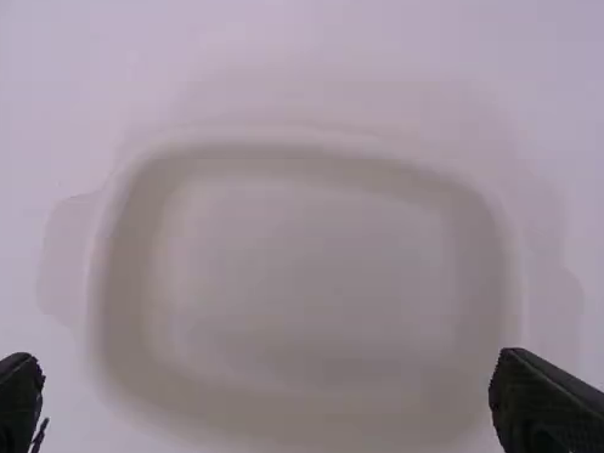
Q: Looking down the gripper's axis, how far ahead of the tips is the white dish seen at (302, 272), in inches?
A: about 5.4 in
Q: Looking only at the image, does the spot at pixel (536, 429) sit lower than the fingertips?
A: yes
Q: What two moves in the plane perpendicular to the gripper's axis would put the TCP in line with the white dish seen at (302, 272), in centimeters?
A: right 1.7 cm / down 6.7 cm
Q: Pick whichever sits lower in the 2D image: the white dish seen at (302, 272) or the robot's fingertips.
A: the robot's fingertips
